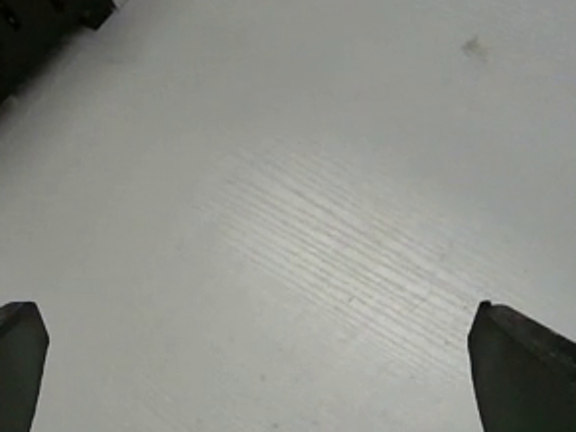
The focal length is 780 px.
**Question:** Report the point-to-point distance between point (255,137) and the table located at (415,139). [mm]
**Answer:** 94 mm.

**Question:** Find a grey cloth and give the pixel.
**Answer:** This image doesn't seem to have a grey cloth in it.

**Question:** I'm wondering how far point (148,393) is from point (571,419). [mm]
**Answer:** 330 mm.

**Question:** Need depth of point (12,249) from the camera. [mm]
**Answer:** 465 mm.

